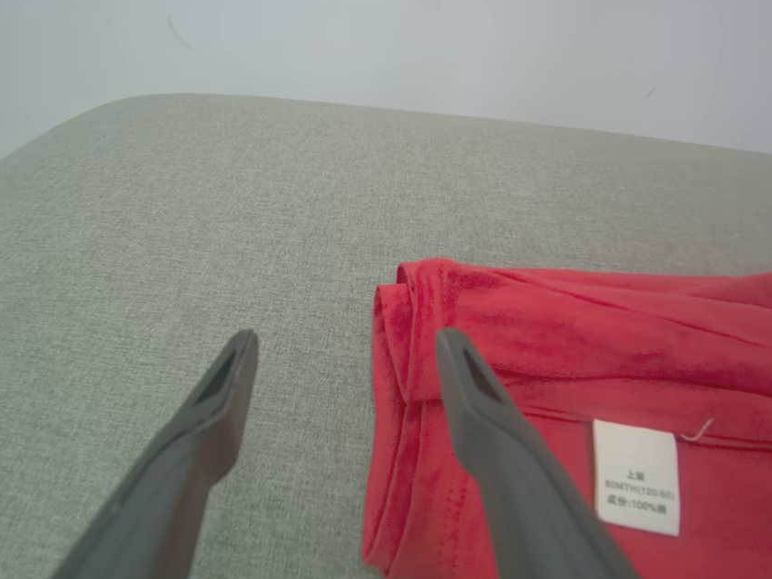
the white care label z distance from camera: 14.4 cm.
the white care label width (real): 2.8 cm.
